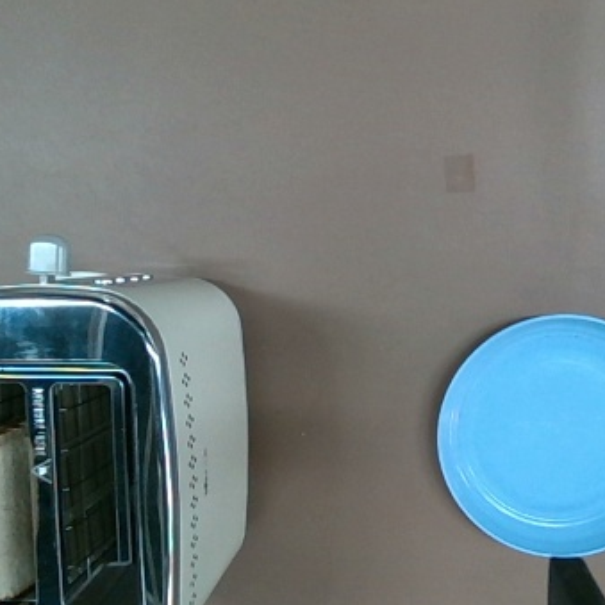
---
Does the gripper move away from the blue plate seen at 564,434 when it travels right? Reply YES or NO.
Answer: NO
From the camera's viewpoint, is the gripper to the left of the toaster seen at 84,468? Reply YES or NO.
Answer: NO
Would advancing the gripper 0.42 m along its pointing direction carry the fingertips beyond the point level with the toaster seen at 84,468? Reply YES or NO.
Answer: YES
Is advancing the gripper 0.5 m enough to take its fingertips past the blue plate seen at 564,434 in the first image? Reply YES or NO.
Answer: YES
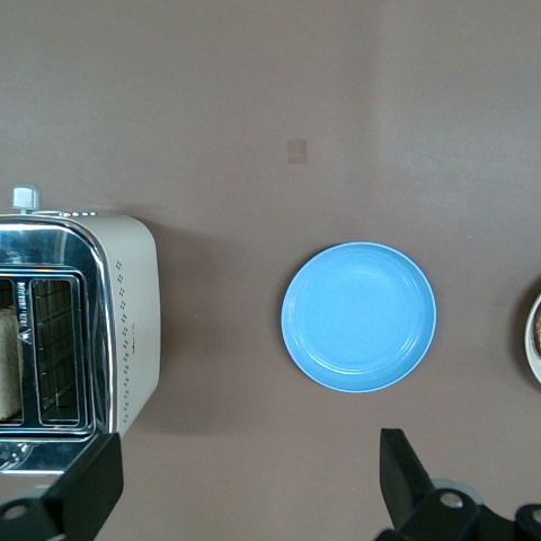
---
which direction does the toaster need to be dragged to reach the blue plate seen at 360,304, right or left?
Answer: right
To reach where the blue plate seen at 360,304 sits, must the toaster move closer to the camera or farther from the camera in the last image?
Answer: farther
